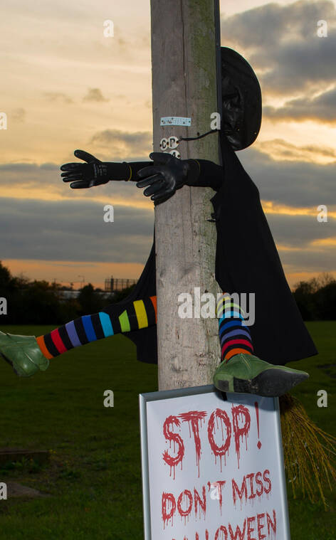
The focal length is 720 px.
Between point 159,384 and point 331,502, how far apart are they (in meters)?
5.27

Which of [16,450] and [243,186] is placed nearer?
[243,186]

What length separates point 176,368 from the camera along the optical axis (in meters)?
3.66

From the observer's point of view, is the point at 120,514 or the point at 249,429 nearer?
the point at 249,429

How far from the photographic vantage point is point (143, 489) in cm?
324

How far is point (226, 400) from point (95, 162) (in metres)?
1.45

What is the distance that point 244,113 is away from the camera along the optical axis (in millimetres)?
4269

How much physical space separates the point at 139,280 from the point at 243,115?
114 cm

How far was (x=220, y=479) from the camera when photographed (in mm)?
3529

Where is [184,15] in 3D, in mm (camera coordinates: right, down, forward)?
(86, -1283, 3770)

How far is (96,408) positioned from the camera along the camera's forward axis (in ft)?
52.2

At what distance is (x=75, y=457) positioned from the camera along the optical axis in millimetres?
10977

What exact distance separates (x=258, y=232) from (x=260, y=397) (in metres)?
0.91

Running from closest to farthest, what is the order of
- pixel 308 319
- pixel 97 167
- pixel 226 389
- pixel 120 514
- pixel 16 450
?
pixel 226 389, pixel 97 167, pixel 120 514, pixel 16 450, pixel 308 319

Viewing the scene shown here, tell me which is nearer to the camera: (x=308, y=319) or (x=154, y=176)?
(x=154, y=176)

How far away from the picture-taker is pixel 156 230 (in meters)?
3.82

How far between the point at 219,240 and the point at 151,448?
116 cm

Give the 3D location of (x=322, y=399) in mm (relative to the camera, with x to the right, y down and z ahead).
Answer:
(1288, 1075, 5817)

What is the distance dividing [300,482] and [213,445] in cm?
315

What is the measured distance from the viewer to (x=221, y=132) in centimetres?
396

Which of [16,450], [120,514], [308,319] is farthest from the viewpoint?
[308,319]

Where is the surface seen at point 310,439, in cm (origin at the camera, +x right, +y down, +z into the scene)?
(104, 124, 509)

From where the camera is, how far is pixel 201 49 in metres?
3.78
